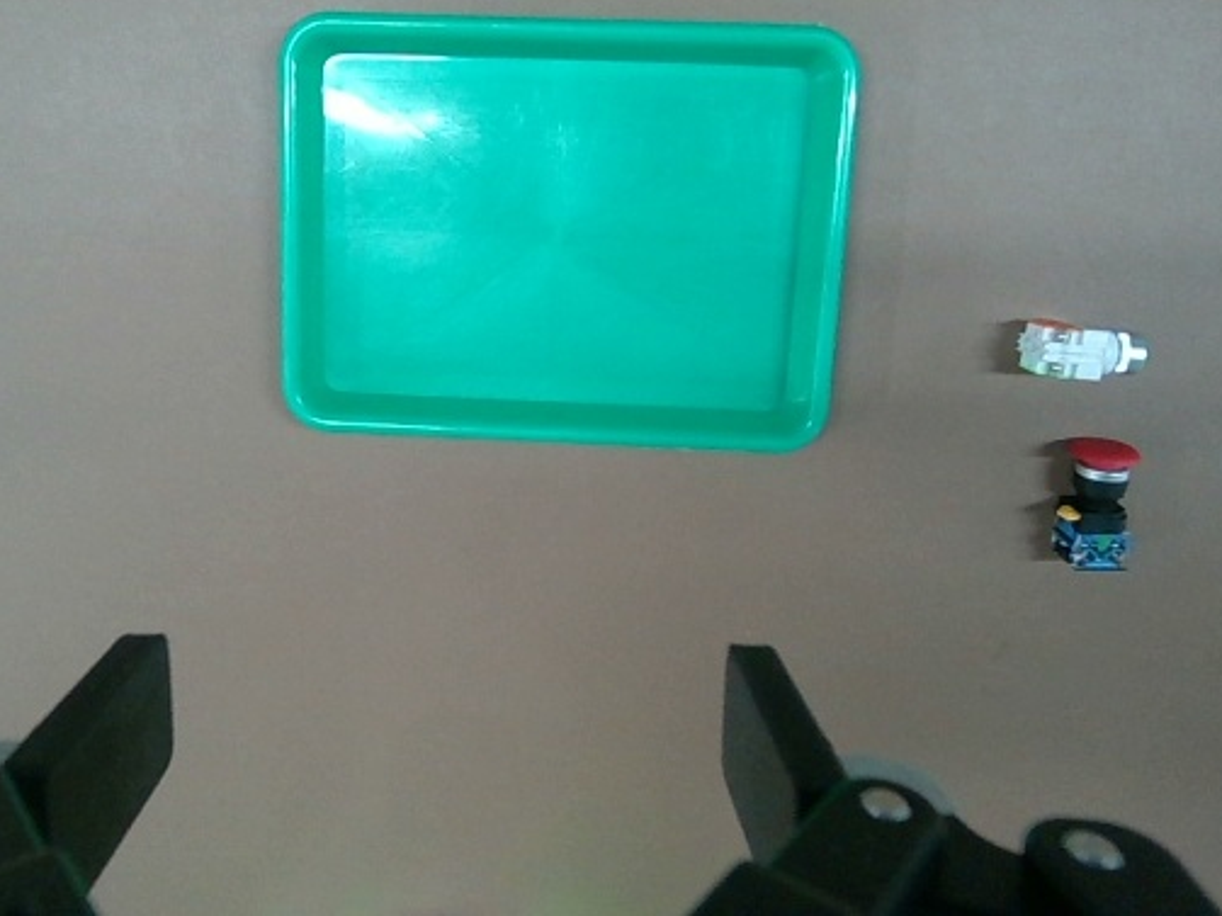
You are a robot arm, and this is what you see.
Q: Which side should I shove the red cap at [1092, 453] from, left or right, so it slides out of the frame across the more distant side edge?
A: Right
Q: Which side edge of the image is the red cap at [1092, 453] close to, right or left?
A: Right
